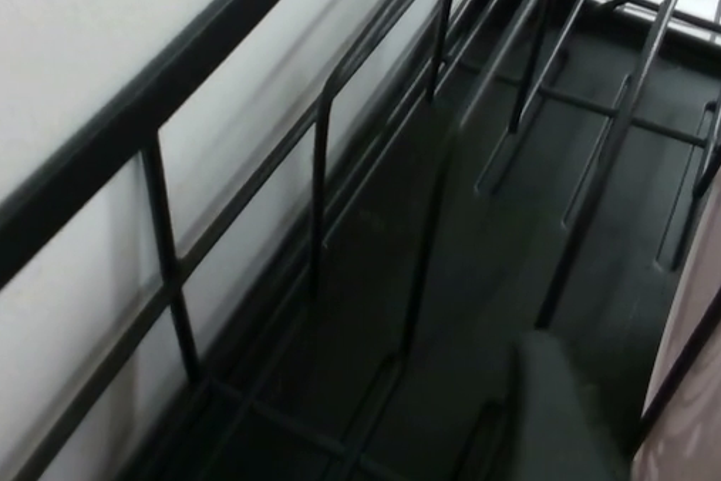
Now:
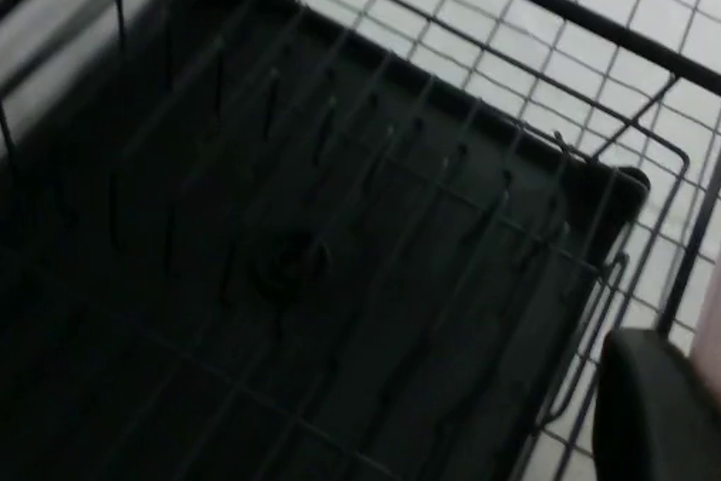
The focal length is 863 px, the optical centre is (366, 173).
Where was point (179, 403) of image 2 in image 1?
out of view
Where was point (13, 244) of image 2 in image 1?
[307, 406]
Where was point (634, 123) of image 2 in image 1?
out of view
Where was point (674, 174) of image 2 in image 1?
out of view
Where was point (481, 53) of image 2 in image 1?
out of view
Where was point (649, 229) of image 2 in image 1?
out of view
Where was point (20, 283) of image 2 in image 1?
[331, 477]
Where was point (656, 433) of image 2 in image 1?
on the gripper
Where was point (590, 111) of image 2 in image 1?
out of view
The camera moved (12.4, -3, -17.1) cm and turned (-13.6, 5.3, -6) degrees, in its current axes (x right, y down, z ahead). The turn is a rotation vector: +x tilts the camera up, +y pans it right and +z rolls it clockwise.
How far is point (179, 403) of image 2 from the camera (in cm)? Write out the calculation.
Match in image 1: out of view, so can't triangulate
Estimated depth ≈ 39.1 cm
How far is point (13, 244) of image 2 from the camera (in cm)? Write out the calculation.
Match in image 1: (307, 406)
Lens distortion: small
Corrected for the turn = (307, 406) rotated by (13.6, -5.3, 6) degrees = (216, 186)
Shift in x = 216 - 13 = 203 px
Pixels from centre = 216 - 366 = -150 px
Depth = (focal length · move right - pixels from centre · move ahead) / shift = (863 · 12.4 - (-150) · (-17.1)) / 203 = (10701.2 - 2565) / 203 = 8136.2 / 203 = 40.1 cm
